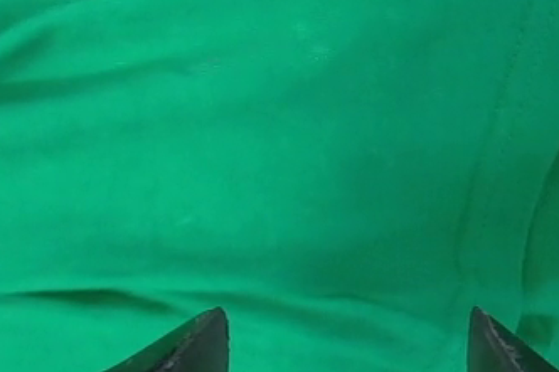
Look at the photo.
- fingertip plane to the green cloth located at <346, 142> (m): 0.063
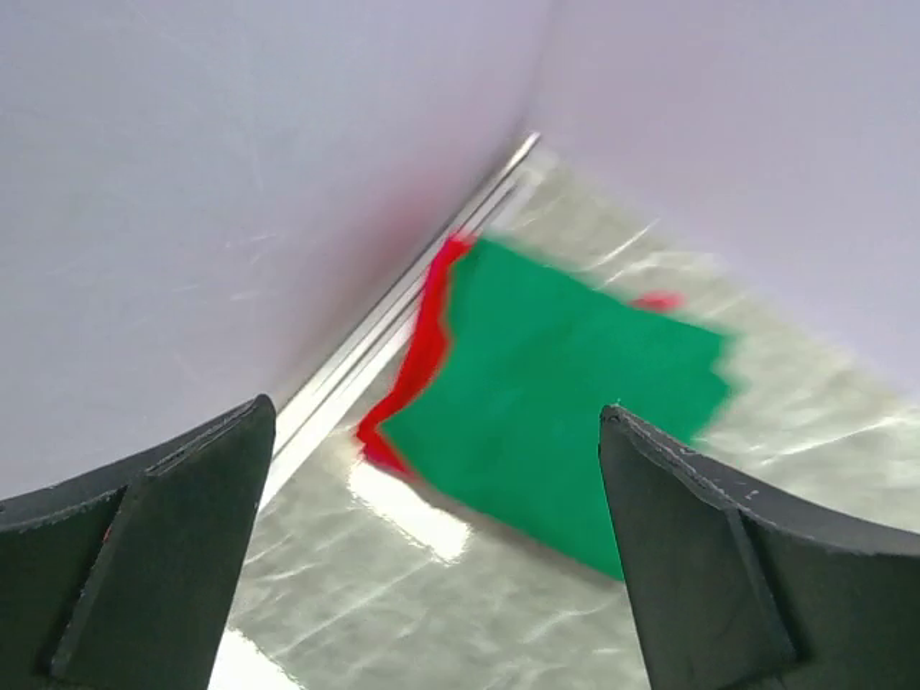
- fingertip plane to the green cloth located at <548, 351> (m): 0.183
